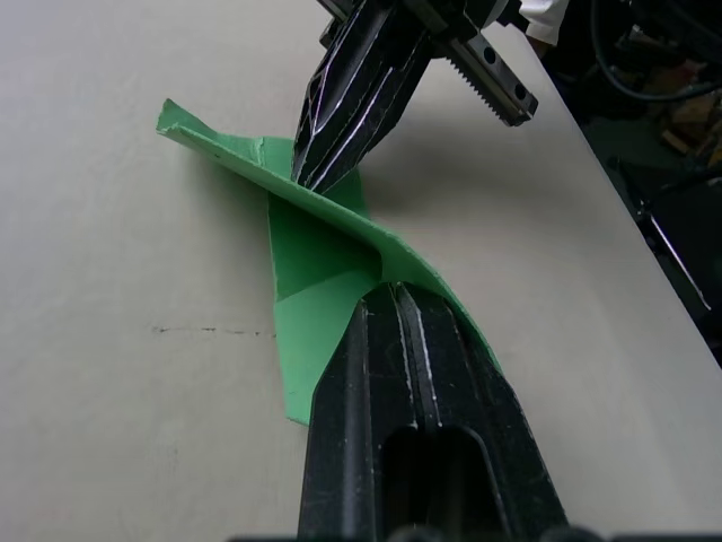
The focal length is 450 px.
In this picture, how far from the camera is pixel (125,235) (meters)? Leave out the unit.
0.114
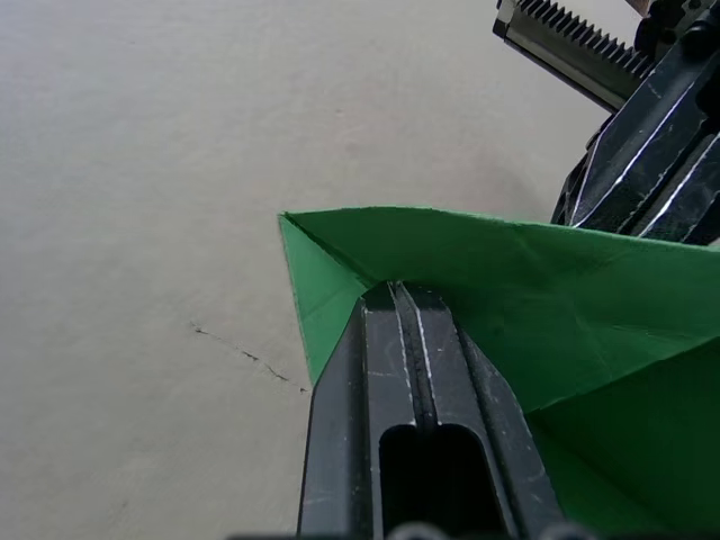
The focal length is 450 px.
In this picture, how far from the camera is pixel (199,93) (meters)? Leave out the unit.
0.132
